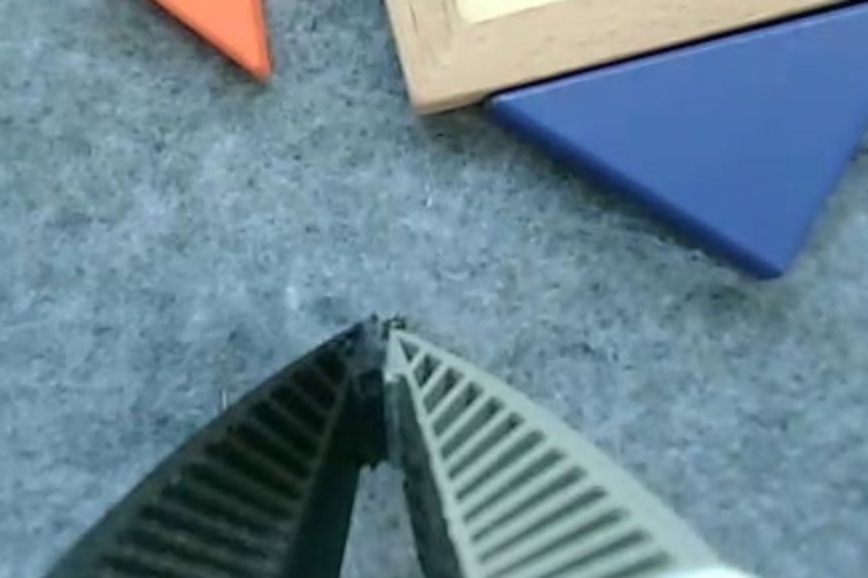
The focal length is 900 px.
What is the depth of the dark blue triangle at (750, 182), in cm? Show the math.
Physical span ~ 3.3 cm
Edges: (714, 40), (774, 275)
Span in the image = sqrt((774 - 714)**2 + (275 - 40)**2) = 243 px
Distance = focal length * physical span / span in the image = 900 * 3.3 / 243 = 12.2 cm
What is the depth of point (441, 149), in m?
0.133
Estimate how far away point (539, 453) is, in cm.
9.7
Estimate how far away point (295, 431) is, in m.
0.105
